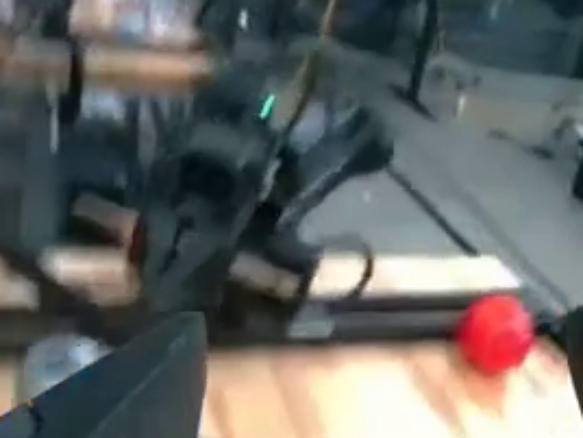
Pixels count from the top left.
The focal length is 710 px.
**Need the camera-distance difference: point [540, 55] minus point [527, 208]. [cm]**
173 cm

**Camera distance of point [581, 293] in cm?**
281 cm

**Checking: how far is point [188, 77] from my camera right now in cm?**
160 cm

**How far back from the lens is point [540, 312] in cm?**
83 cm

**please estimate depth for point [314, 310]
[cm]**
76 cm

**Judging from the image, how far is point [581, 293] from point [314, 310] in cm?**
237 cm

**How far does the camera sit from point [251, 94] in cm?**
54 cm

**Determine the distance from point [251, 94] to point [540, 55]. [cm]**
527 cm

